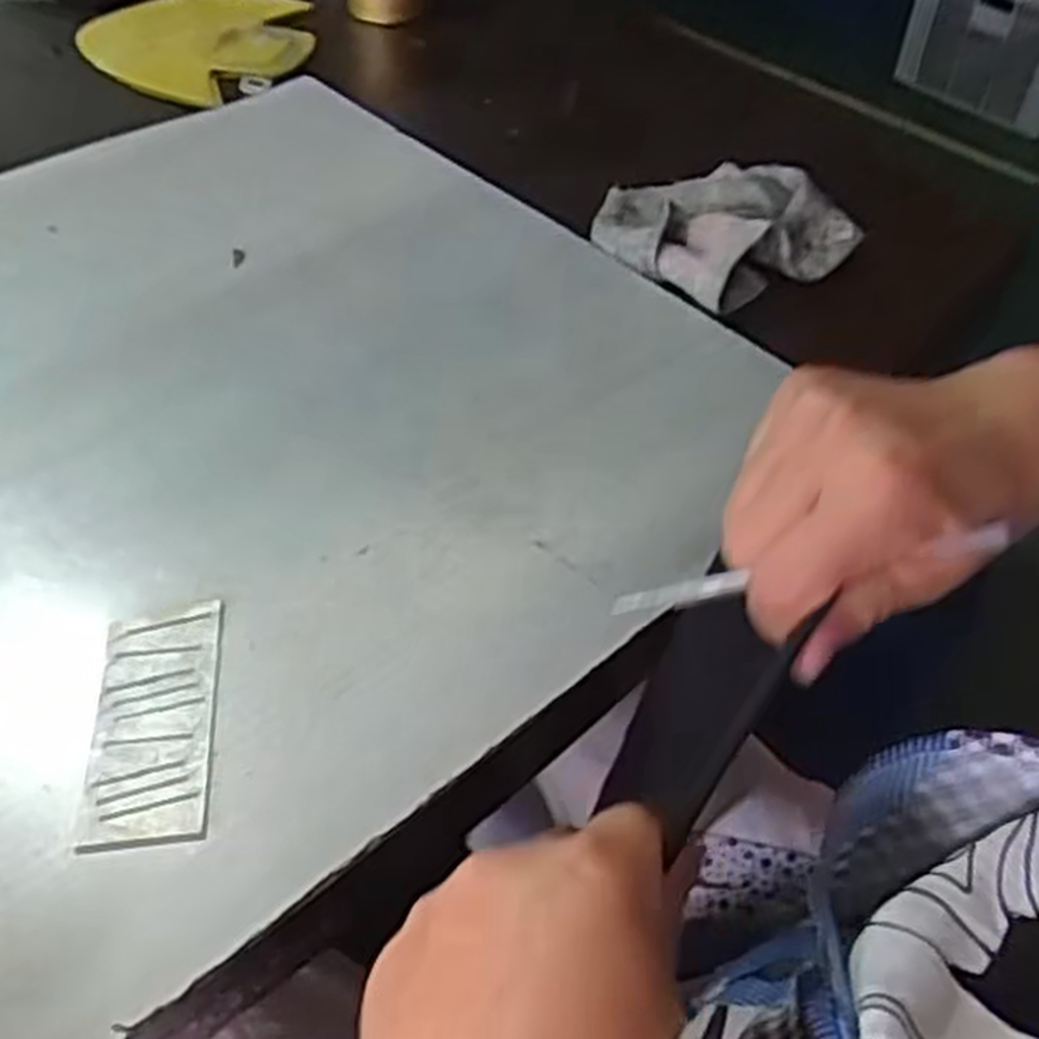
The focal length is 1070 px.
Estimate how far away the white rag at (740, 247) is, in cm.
69.9
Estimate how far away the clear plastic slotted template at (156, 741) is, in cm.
45.9
